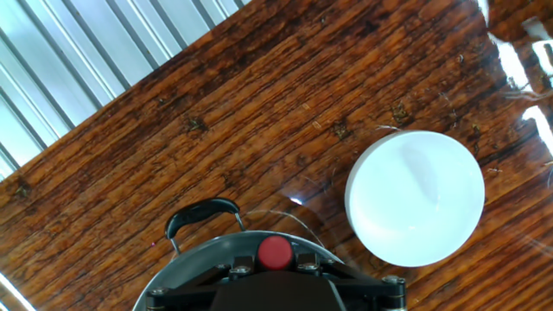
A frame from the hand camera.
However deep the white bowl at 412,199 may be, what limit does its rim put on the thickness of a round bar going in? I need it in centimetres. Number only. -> 14
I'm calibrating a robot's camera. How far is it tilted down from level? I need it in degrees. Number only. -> 79
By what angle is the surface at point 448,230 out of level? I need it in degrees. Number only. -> 62
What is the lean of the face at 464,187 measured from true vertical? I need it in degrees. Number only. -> 32
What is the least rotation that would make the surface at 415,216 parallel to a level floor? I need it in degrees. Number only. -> 11
